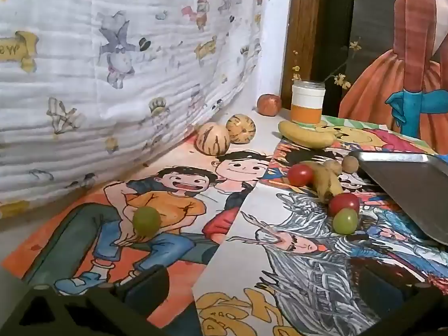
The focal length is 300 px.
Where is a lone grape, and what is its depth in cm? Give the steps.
Position in the image: (147, 219)
Opposite edges: (144, 206), (149, 239)
Size in pixels = √((149 − 144)² + (239 − 206)²) = 33 px
Real size ≈ 2.8 cm
Distance from the camera = focal length × real size ÷ size in pixels = 300 × 2.8 ÷ 33 = 25.5 cm
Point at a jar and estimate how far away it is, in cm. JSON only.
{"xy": [308, 102], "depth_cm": 68.9}
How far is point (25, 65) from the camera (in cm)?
14.1
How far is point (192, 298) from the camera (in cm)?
17.9
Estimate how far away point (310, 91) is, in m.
0.677
